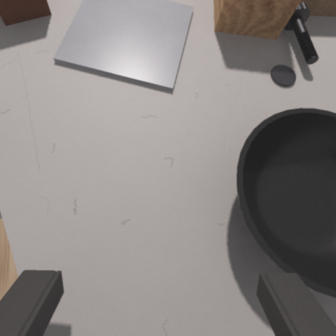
Need to know if the tile at (128, 40) is further from the camera than the bowl at (318, 200). (Y/N)
Y
What's the range from the camera to the surface at (144, 287)?
123 millimetres
What's the camera depth reading for the coin at (283, 76)?
182 millimetres
is the bolt at (302, 32) further away than 100 millimetres from cam
(Y/N)
Y
Guess how far the surface at (86, 113) is from the lens.
154 millimetres
How much distance separates the camera from the surface at (97, 261)?
125 millimetres
Let me know the depth of the surface at (328, 122).
142 millimetres
